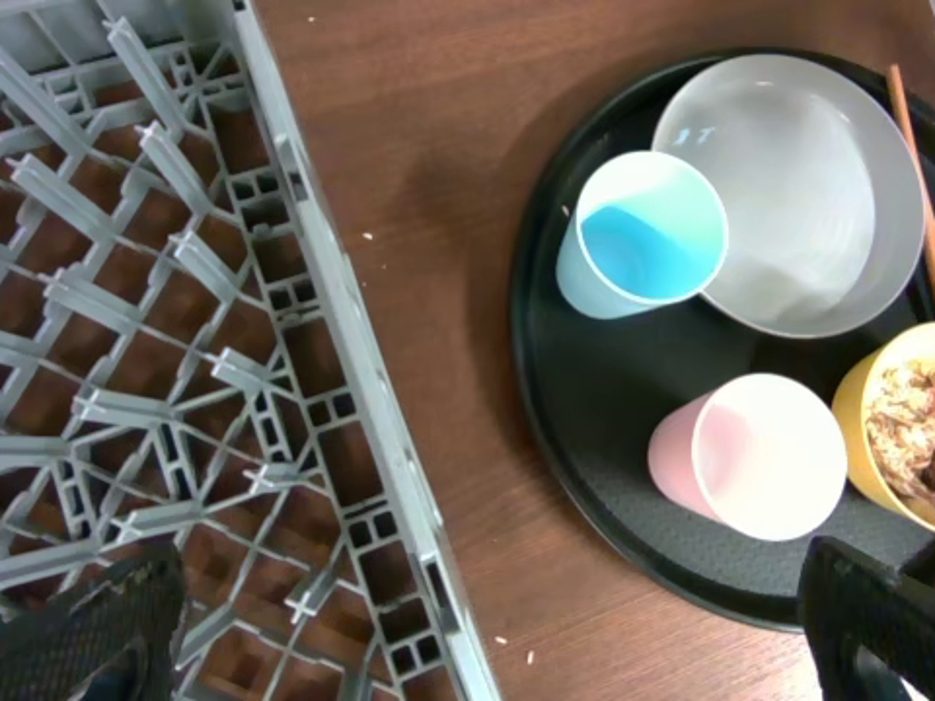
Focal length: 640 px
**Question:** How far does the dishwasher rack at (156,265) sit from the gripper fingertips?
A. 31.5 cm
B. 87.6 cm
C. 52.5 cm
**Answer:** A

**Question:** Hey, is the light-blue cup within 70 cm of your fingertips right now?
A. No
B. Yes
**Answer:** B

**Question:** would 20 cm of forward travel leave the gripper short of the round tray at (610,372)
A. Yes
B. No
**Answer:** A

**Question:** lateral offset of the round tray from the gripper fingers?
A. 6.7 cm right
B. 6.7 cm left
**Answer:** A

